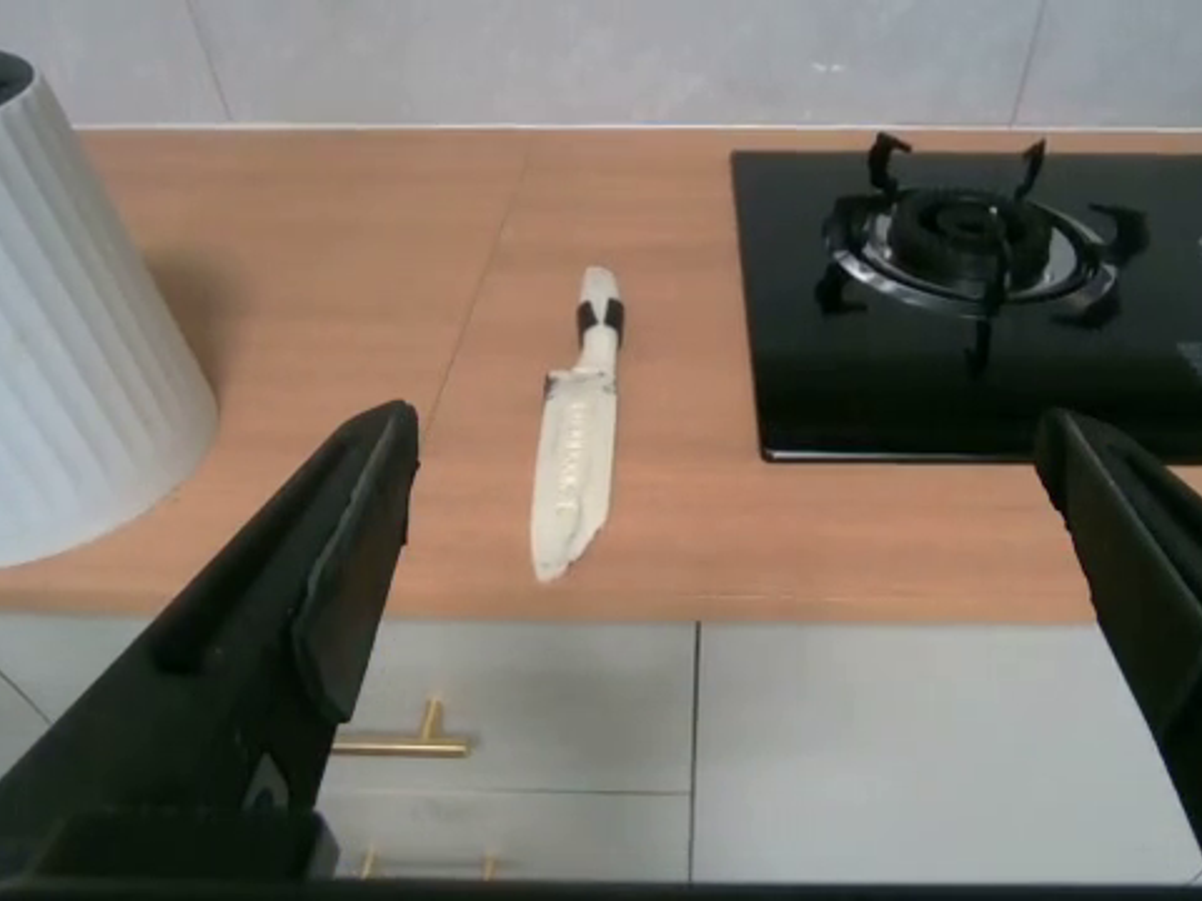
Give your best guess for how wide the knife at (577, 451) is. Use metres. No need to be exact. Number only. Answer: 0.04
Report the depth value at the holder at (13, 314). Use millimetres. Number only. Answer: 348
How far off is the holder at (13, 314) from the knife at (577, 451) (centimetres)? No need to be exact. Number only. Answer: 26
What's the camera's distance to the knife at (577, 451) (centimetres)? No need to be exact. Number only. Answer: 44
